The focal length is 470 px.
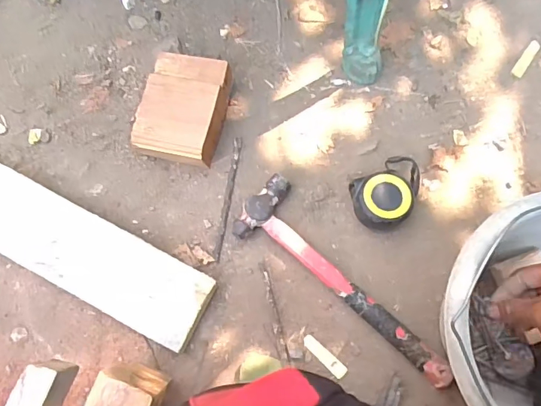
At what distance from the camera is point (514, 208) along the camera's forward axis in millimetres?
459

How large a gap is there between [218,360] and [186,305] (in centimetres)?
7.9

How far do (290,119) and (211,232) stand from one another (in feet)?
0.620

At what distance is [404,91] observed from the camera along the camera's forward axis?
0.649 metres

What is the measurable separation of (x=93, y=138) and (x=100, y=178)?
0.196ft

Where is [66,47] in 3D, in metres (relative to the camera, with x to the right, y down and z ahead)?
(-0.287, -0.218, 0.651)

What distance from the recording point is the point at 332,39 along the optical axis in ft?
2.182

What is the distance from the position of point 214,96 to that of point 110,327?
310 mm

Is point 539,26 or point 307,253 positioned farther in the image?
point 539,26

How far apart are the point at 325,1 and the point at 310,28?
0.050 m

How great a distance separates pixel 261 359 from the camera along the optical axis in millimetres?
561

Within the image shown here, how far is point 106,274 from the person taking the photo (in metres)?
0.561

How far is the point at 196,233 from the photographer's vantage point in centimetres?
60.2

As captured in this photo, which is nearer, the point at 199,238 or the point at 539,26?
the point at 199,238

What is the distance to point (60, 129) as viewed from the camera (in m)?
0.625

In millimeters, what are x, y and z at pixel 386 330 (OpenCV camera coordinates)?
(136, 150, 561)

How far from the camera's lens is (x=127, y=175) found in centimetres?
61.8

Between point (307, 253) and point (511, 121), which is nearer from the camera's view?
point (307, 253)

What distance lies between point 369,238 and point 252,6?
1.207ft

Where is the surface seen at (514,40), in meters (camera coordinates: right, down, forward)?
(0.342, -0.228, 0.676)

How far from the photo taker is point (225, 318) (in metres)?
0.575
